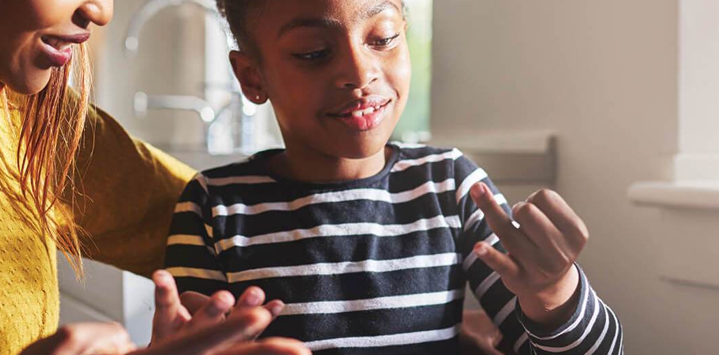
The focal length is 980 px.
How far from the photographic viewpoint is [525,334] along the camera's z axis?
37.8 inches

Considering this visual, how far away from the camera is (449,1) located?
155 cm

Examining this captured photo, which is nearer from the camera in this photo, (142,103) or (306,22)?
(306,22)

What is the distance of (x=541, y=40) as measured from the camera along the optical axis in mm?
1370

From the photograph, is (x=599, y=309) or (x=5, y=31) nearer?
(x=5, y=31)

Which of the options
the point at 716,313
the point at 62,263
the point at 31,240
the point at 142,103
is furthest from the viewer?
the point at 142,103

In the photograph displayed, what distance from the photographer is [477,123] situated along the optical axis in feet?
4.89

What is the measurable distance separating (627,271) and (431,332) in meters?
0.42

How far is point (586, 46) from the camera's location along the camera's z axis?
130cm

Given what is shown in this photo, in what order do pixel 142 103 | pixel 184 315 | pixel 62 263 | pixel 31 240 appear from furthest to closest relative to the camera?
1. pixel 142 103
2. pixel 62 263
3. pixel 31 240
4. pixel 184 315

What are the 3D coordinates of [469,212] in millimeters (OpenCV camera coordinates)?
(109, 34, 987)

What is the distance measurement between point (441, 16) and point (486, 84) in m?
0.16

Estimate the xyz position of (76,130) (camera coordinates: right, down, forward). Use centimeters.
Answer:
(-25, -4, 85)

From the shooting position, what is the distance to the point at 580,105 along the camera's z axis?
132 centimetres

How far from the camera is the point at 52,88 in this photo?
815 mm

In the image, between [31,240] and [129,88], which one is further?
[129,88]

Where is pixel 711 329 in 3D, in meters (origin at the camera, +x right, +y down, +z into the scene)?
(0.38, 0.17, 1.12)

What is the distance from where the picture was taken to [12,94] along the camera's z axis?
2.87 feet

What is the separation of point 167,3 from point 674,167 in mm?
1463

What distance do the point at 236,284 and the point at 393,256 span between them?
152mm

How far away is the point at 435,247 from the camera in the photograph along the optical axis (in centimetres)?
97

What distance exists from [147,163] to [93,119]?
71mm

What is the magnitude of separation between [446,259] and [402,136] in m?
1.24
